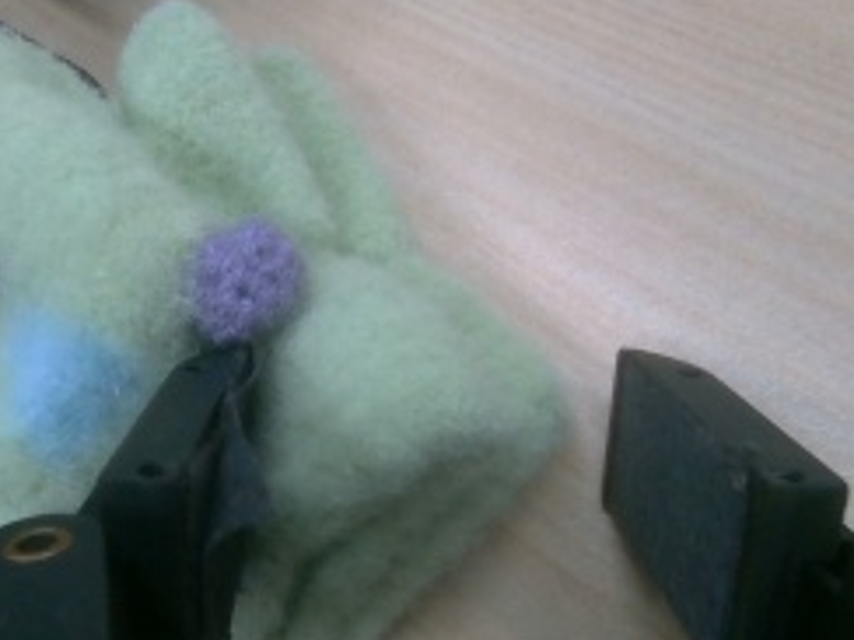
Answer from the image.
Seen from the camera, the purple pom-pom lies at a depth of nine centimetres.
